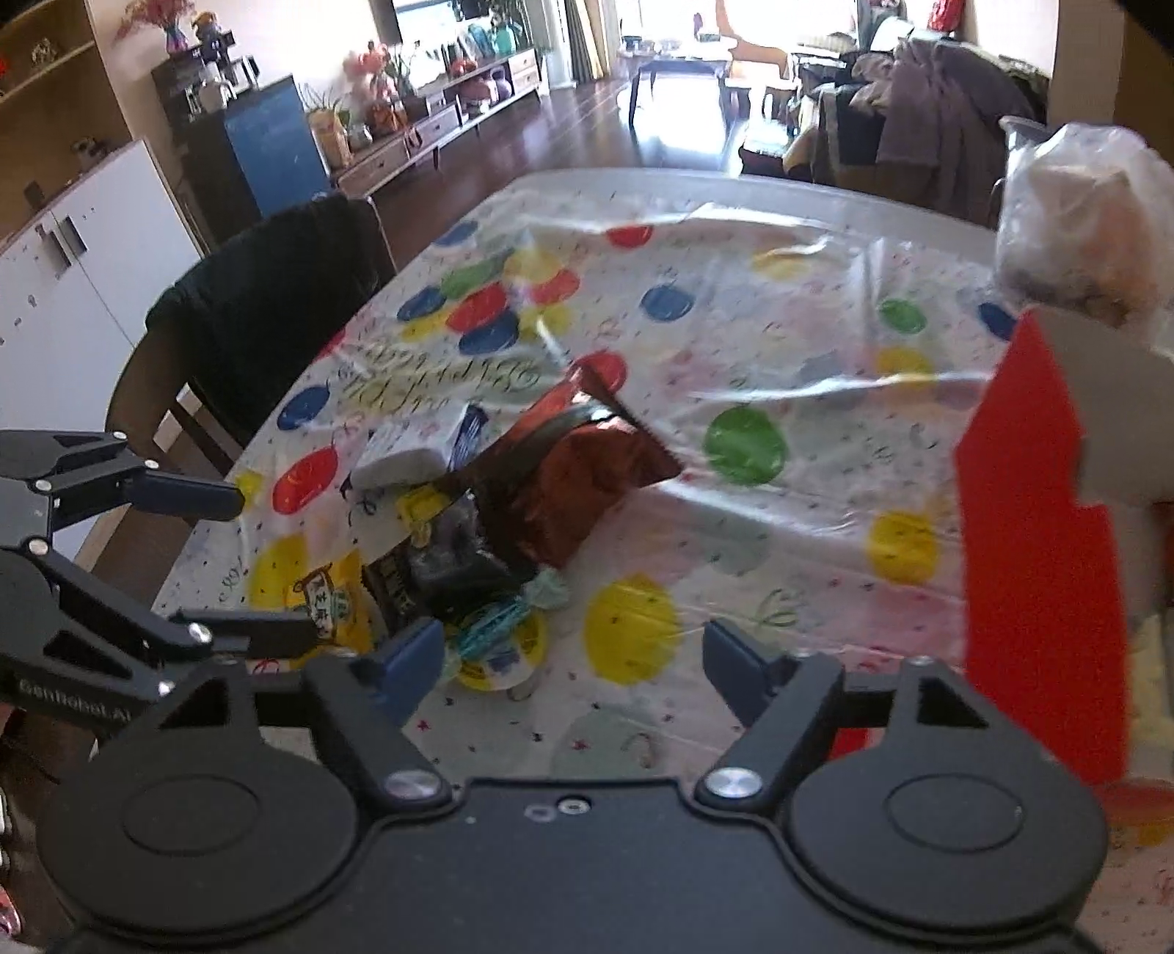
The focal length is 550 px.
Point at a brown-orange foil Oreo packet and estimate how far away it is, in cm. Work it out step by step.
Pixel: (577, 452)
Endpoints: (496, 536), (632, 415)
Apparent size = √((632 − 496)² + (536 − 415)²) = 182 px
Physical size ≈ 8.2 cm
Distance from the camera = focal length × physical size / apparent size = 550 × 8.2 / 182 = 24.8 cm
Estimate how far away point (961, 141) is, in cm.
108.7
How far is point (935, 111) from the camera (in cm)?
107.2
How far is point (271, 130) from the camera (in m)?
1.513
